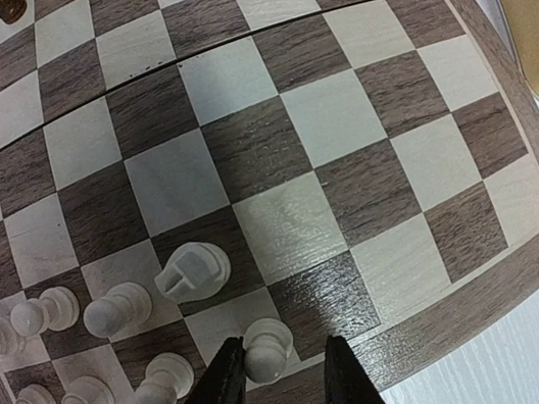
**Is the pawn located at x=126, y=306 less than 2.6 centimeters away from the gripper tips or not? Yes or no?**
no

